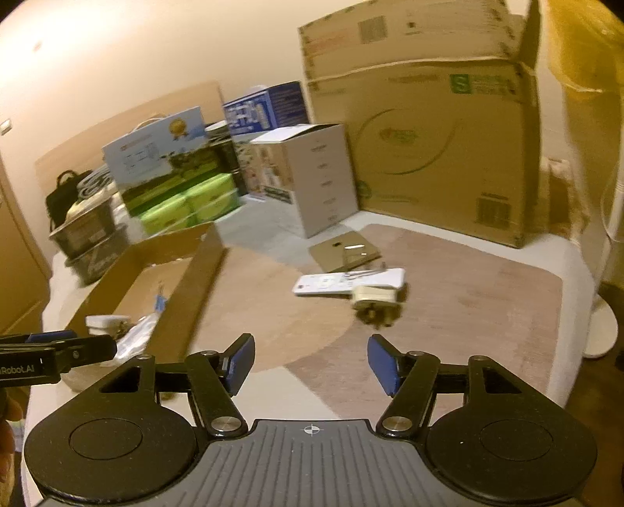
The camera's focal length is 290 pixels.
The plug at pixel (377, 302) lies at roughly 313 mm from the camera.
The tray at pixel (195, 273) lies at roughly 419 mm from the camera.
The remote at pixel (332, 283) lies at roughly 380 mm from the camera.
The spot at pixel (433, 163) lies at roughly 400 mm from the camera.
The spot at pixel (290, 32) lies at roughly 1072 mm from the camera.
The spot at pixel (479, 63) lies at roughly 255 mm from the camera.
